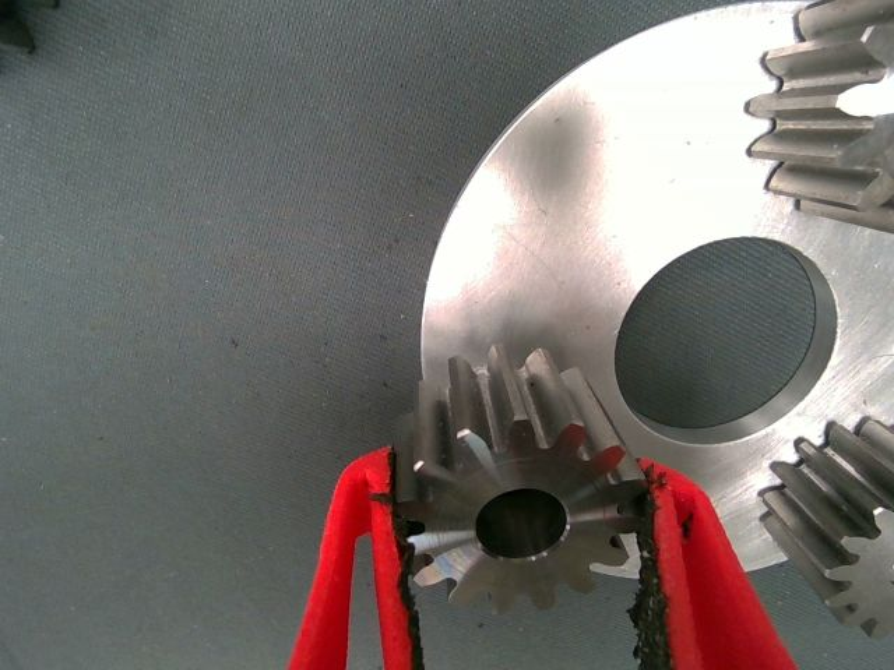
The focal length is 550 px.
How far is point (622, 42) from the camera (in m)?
0.10
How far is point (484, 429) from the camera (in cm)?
8.3
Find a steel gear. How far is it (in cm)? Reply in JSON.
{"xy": [520, 482], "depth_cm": 8.4}
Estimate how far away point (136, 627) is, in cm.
16.6
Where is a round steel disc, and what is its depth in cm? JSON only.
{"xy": [625, 170], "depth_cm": 10.8}
